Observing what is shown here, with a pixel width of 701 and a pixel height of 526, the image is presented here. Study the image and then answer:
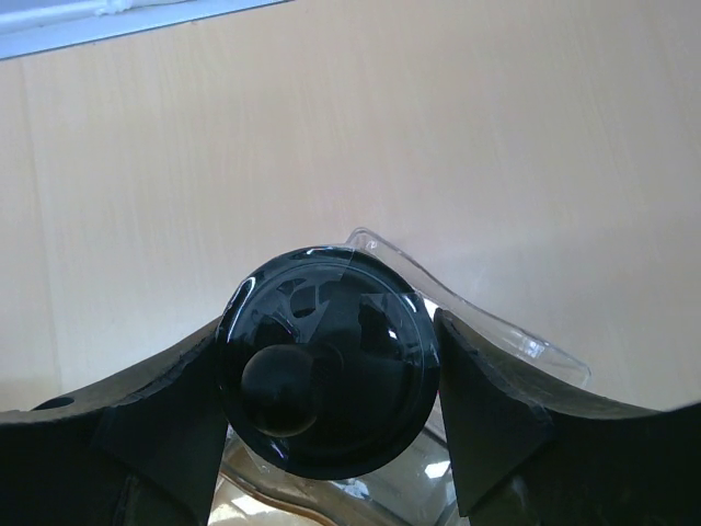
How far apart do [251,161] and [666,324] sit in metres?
0.327

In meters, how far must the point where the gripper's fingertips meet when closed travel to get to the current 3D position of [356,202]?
0.187

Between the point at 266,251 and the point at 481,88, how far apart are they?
0.207 metres

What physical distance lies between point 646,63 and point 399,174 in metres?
0.214

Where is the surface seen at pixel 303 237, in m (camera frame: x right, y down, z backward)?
(-0.036, -0.021, -0.321)

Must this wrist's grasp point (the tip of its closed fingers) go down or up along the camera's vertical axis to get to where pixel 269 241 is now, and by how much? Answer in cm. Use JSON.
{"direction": "up", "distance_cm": 3.7}

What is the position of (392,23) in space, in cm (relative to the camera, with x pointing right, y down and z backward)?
(3.2, -19.2, -34.0)

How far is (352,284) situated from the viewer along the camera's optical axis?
0.114m

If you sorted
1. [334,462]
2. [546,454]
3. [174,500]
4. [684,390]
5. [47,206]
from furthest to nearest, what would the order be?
1. [47,206]
2. [684,390]
3. [334,462]
4. [174,500]
5. [546,454]

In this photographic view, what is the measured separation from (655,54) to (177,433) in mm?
417

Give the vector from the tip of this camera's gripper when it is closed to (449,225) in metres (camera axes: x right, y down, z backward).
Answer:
(0.077, -0.049, -0.171)

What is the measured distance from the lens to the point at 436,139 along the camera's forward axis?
0.328 m

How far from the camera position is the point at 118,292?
0.318 meters

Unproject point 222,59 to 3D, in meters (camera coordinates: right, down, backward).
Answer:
(-0.102, -0.162, -0.338)

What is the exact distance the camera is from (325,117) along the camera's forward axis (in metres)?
0.332

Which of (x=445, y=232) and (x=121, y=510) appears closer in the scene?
(x=121, y=510)

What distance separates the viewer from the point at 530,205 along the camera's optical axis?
0.321 metres

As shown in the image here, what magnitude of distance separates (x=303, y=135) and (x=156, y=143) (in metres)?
0.114

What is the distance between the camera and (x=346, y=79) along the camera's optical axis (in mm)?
335

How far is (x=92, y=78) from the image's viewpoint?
0.337m

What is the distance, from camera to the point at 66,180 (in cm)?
32.8

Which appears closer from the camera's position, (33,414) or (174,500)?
(33,414)

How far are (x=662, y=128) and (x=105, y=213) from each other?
0.428 metres

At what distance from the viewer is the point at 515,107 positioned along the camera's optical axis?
330 mm

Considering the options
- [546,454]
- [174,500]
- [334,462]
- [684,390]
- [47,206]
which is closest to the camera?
[546,454]

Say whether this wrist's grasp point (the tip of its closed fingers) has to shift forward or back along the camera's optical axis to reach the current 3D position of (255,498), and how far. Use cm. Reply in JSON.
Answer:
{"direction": "forward", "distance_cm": 10.2}
